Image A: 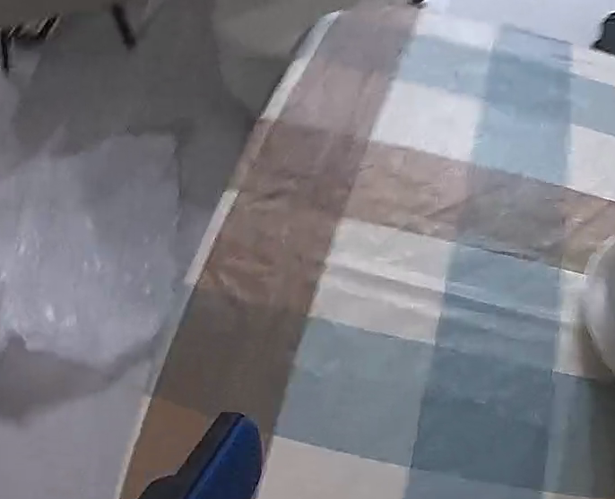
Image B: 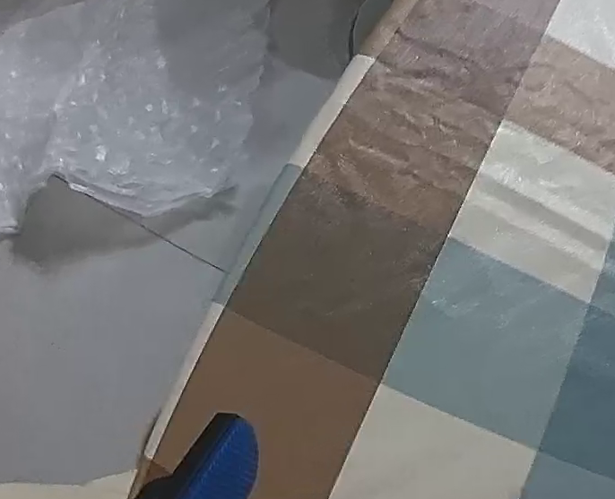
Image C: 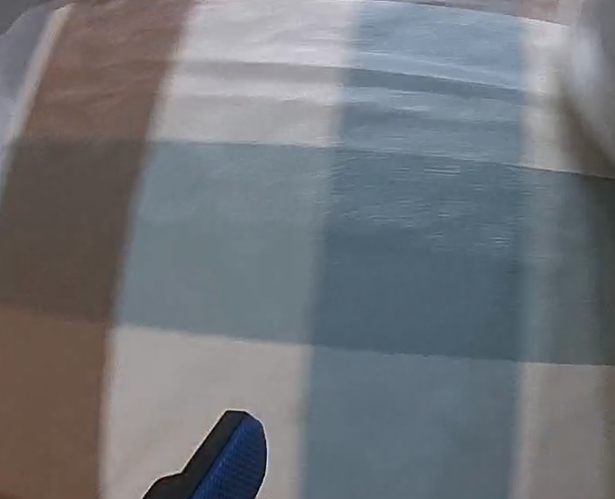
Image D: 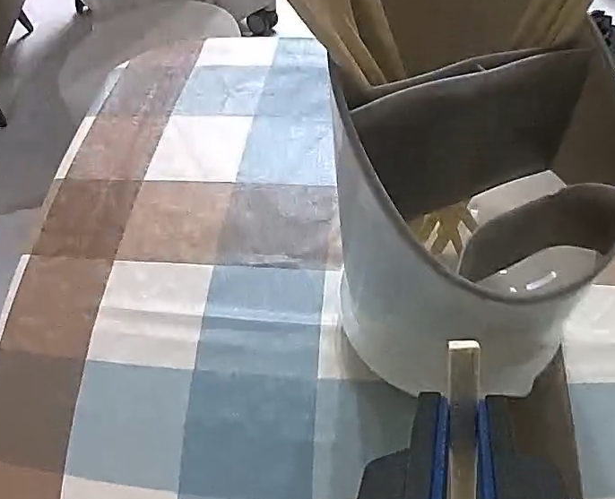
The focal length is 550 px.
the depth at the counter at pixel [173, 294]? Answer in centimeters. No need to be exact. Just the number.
30

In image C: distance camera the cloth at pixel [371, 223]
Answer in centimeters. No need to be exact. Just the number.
17

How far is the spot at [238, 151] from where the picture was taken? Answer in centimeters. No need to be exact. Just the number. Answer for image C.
18

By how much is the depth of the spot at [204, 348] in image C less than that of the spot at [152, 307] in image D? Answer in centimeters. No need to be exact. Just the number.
13

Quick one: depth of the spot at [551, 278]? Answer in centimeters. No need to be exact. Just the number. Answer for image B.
20

